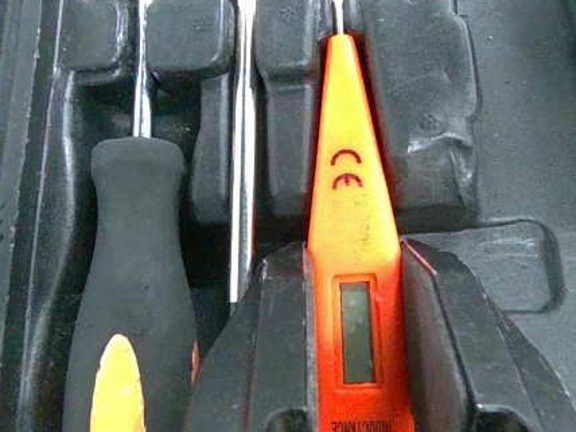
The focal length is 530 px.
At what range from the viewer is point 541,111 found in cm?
11.2

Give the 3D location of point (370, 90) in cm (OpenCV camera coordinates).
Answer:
(1.6, -2.4, 10.4)

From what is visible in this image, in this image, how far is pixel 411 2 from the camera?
0.344 feet

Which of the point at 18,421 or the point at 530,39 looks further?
the point at 530,39

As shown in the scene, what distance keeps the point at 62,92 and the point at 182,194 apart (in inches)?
1.30

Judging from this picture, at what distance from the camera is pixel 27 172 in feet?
0.328

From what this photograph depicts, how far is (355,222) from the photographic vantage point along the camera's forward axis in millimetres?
89

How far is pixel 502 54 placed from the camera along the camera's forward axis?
11.7cm

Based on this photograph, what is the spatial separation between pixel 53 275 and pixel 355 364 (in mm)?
57

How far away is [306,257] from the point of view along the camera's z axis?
0.090 m

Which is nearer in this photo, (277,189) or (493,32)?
(277,189)

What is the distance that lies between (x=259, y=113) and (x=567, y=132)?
0.213ft

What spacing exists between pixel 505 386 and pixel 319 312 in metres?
0.034

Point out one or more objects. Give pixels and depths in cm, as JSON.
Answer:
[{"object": "black moulded-plastic tool case", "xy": [555, 244], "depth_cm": 10.4}]

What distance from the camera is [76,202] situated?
0.104 metres

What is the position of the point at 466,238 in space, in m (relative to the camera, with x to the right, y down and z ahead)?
(0.036, 0.005, 0.107)

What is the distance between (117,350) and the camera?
9.0 cm
